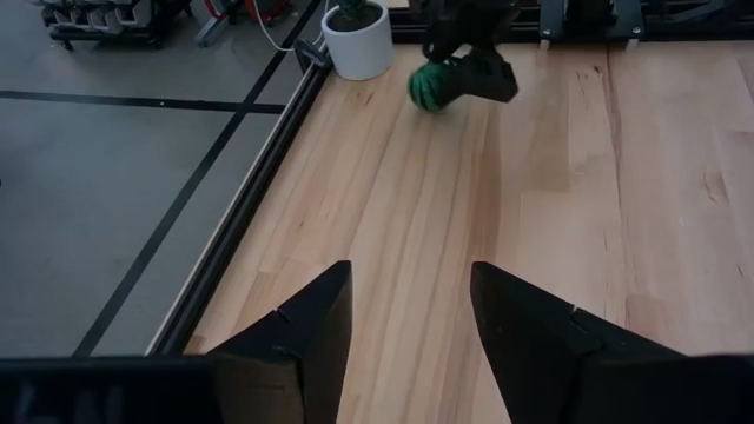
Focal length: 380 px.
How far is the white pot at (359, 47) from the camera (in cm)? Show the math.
Actual size ≈ 8.9 cm
Edges: (327, 47), (390, 36)
Size in pixels = √((390 − 327)² + (47 − 36)²) = 64 px
Depth = focal length × actual size / size in pixels = 380 × 8.9 / 64 = 52.8 cm
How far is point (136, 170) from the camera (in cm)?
187.1
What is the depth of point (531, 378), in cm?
7.3
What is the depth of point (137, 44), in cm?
263.1
